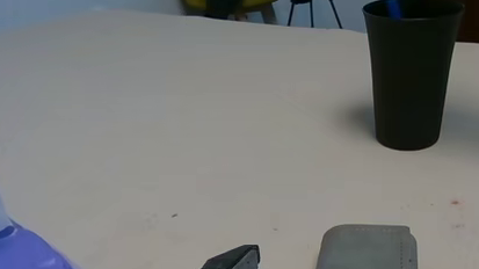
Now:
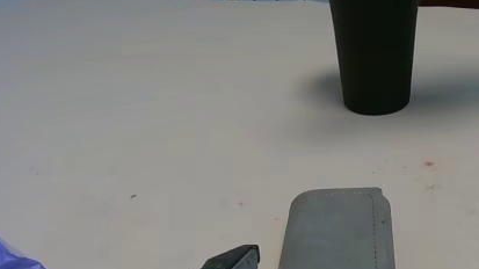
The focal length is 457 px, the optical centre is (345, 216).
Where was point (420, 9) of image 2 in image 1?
[456, 47]
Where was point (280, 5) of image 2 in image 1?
[317, 33]
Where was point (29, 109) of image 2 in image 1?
[80, 123]
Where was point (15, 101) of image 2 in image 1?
[68, 115]
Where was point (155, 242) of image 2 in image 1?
[194, 263]
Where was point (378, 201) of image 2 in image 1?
[406, 239]
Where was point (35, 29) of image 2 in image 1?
[87, 44]
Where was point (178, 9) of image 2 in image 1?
[220, 32]
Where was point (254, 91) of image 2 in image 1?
[290, 119]
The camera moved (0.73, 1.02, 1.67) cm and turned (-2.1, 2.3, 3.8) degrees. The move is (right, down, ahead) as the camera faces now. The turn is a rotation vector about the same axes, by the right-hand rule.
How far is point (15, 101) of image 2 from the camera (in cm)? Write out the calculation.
Same point in image 1: (68, 115)
Lens distortion: too large to triangulate
Estimated depth ~ 46.7 cm
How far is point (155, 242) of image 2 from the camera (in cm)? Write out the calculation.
Same point in image 1: (194, 263)
Lens distortion: small
With the camera's turn undone = (194, 263) rotated by (2.1, -2.3, -3.8) degrees = (177, 257)
Shift in x = 177 - 155 = 22 px
Pixels from centre = 177 - 345 = -168 px
Depth = (focal length * move right - pixels from centre * move ahead) / shift = (457 * 0.73 - (-168) * 1.67) / 22 = (333.61 - (-280.56)) / 22 = 614.17 / 22 = 27.9 cm
